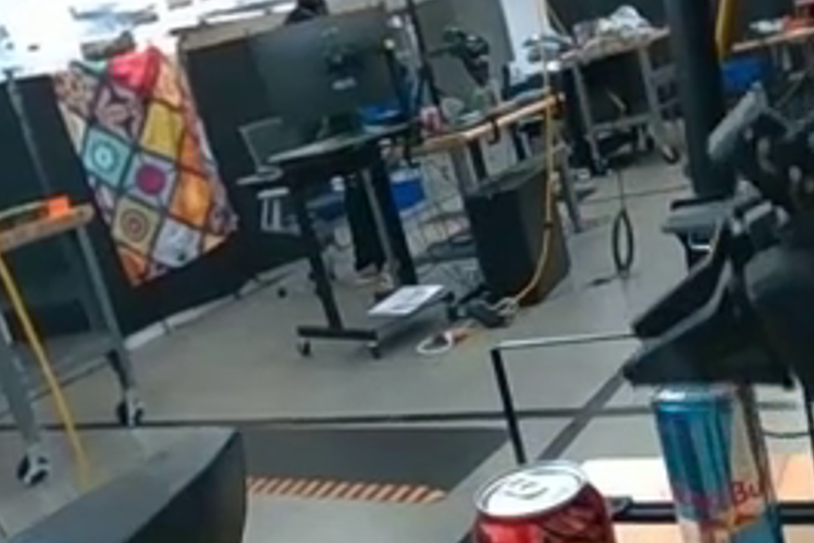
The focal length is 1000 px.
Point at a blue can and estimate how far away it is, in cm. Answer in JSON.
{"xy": [708, 415], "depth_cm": 50.4}
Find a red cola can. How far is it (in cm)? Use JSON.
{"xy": [545, 538], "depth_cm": 45.2}
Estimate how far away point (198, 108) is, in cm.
559.4
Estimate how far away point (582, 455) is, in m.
2.98
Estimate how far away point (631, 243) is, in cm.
498.0
